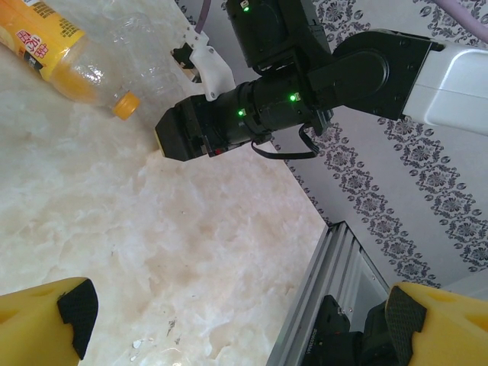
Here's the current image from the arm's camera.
What left/right and up/down correction puts the bottle at (78, 66) dead ahead of the jaws? 158 mm left and 49 mm up.
am i left of the cap
Yes or no? no
In the gripper frame, how far must I translate up or down so I'm aligned with the cap? Shift 10 mm up to line up.
By how much should the gripper move forward to bring its tips level with the cap? About 263 mm.
Is the gripper going to be short of the bottle at (78, 66) even after moving 200 mm in the direction it points? Yes or no? yes
